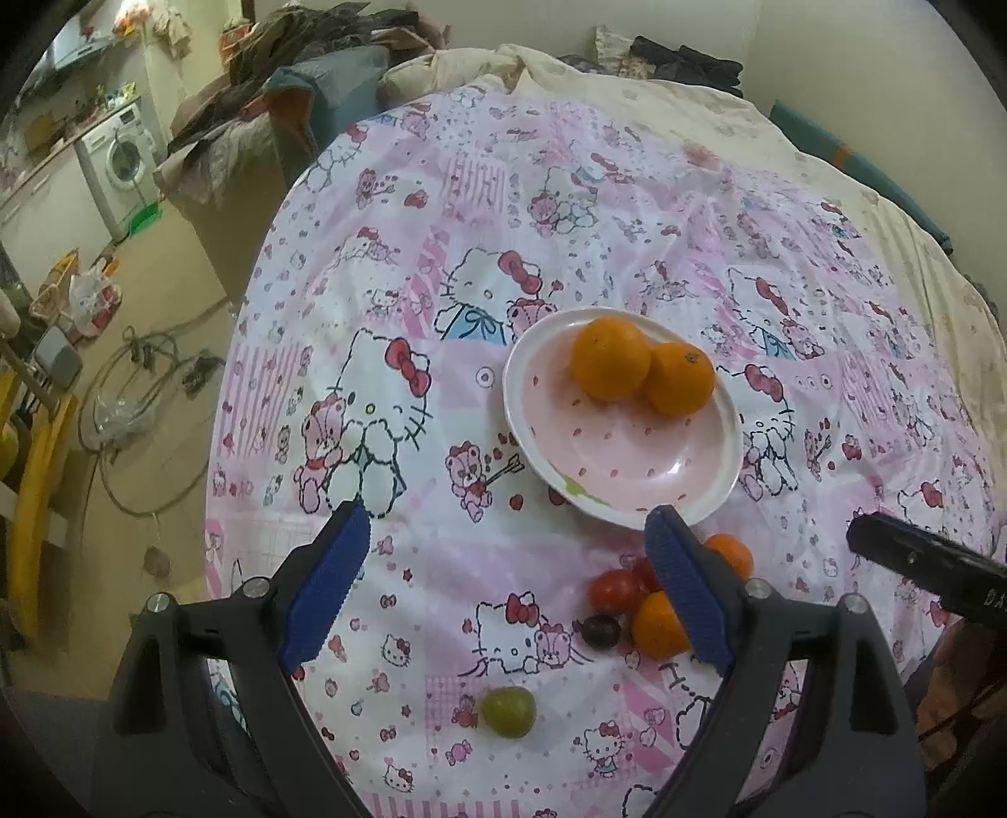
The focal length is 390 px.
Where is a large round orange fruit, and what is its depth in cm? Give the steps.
Pixel: (610, 359)
Edge pixels: (606, 401), (615, 317)
Apparent size = sqrt((615 - 606)**2 + (401 - 317)**2) = 84 px
Real size ~ 6.3 cm
Distance = focal length * real size / apparent size = 390 * 6.3 / 84 = 29.2 cm
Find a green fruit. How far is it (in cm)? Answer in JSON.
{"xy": [508, 708], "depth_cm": 15.6}
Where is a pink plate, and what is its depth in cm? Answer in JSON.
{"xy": [620, 461], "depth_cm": 27.7}
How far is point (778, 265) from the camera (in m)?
0.415
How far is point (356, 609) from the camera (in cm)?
18.5
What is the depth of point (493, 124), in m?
0.528
